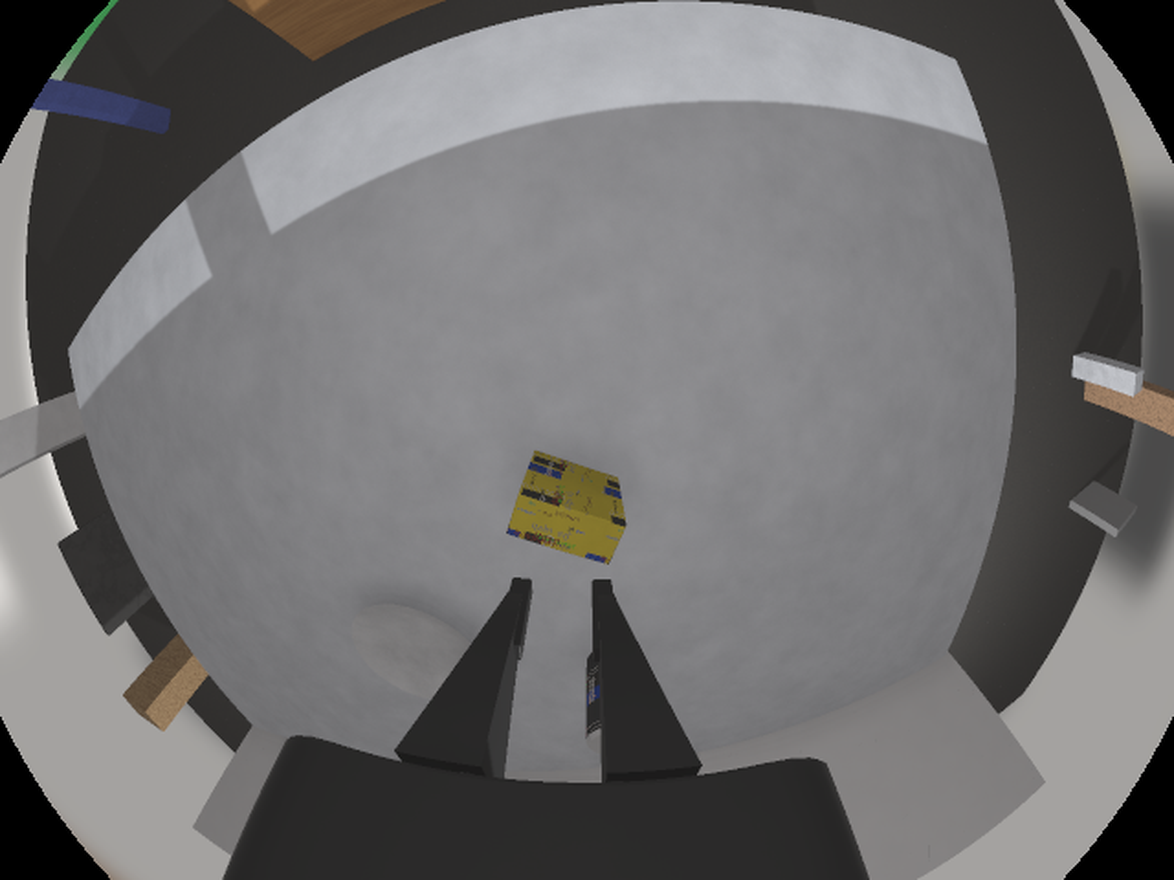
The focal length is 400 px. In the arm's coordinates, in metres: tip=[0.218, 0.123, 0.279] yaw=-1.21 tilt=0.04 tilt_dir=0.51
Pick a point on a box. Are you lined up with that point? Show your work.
Box: pixel (569, 508)
Where the gripper would land: (575, 443)
Gap right in the picture ≈ -0.001 m
Gap up in the picture ≈ -0.019 m
Picture right, in the arm's axes = (cos(yaw), sin(yaw)) = (cos(-1.21), sin(-1.21)) = (0.353, -0.936)
Picture up, in the arm's axes = (-sin(yaw), cos(yaw)) = (0.936, 0.353)
Move = gap right * picture right + gap up * picture up = -0.001 * (0.353, -0.936) + (-0.019) * (0.936, 0.353) = (-0.018, -0.006) m
New position = tip + move = (0.218, 0.123) + (-0.018, -0.006) = (0.200, 0.117) m
Length of the move = sqrt((-0.018)^2 + (-0.006)^2) = 0.019 m
Lined up (within 0.02 m)? 0.019 < 0.02, so yes
